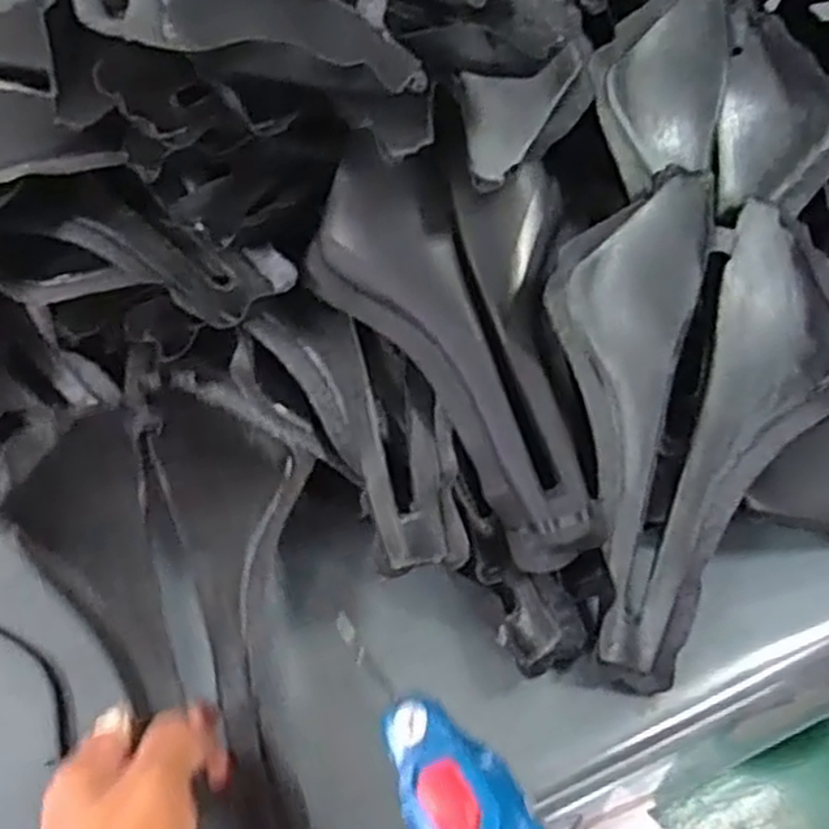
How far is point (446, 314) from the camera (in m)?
0.388
